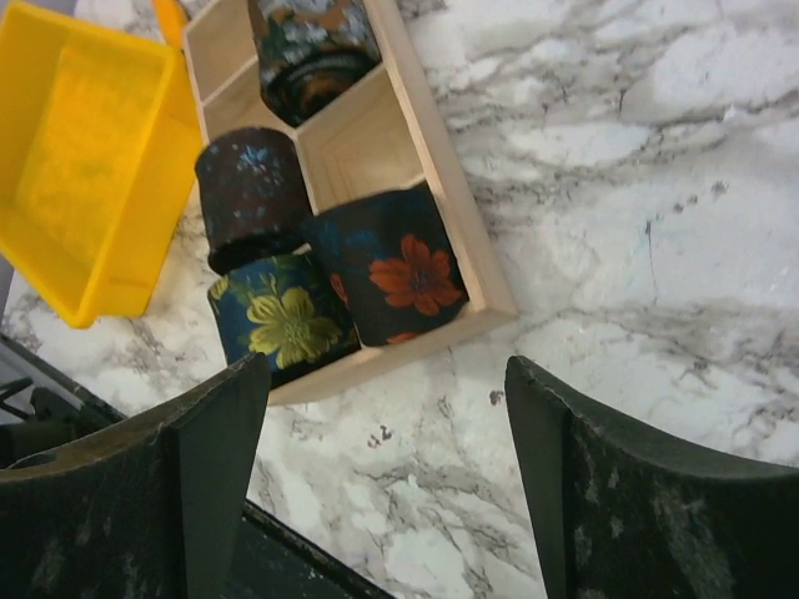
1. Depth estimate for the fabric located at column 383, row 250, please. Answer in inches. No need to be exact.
about 9 in
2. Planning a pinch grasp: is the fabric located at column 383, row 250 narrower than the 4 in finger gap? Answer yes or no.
yes
